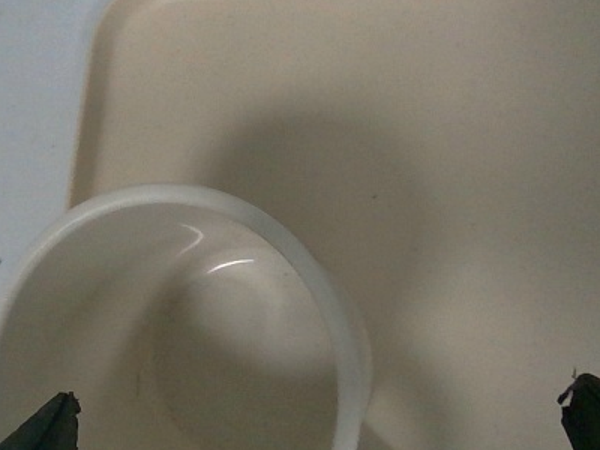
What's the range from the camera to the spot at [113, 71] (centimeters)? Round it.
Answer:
24 centimeters
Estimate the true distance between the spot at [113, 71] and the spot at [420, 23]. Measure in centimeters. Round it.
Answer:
12 centimeters
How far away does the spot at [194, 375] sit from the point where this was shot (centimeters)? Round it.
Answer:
22 centimeters
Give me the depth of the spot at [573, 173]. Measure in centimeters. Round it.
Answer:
21 centimeters
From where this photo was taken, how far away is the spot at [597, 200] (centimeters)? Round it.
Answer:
20 centimeters
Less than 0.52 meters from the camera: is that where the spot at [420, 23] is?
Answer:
yes
